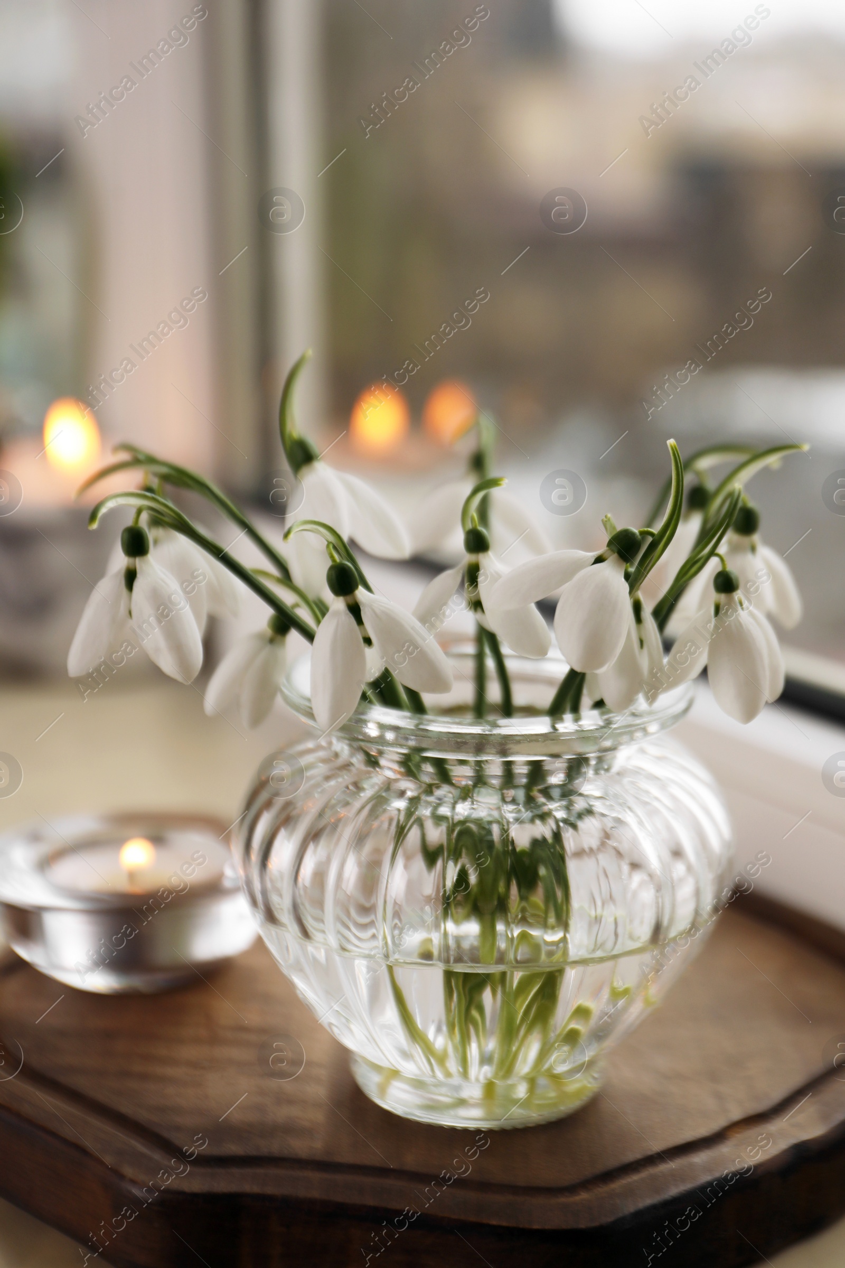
### I want to know how far the vase base at (478, 1097) is from the camera. Use cm. Just the number.
35.3

### I want to know how far the green flower stem at (205, 543) is from the camera. Use cm. Just the number.
33.0

### I want to know how far the bouquet of snowdrops at (402, 648) is from the camera. Use cm. Just the number.
31.2

### I want to know how far the surface at (402, 803) is from the camera. Use cm. Just the number.
34.5

### I want to know how far the glass vase rim at (498, 727) is from the camera. Use cm. Just the number.
33.0

### I want to know how far the snowdrop flower at (332, 502) is from the camera. Use cm. Just the number.
34.2

### how far is it the glass vase at (485, 889) to the bouquet of snowdrops at (402, 648)
Use cm. Just the number.
5.2

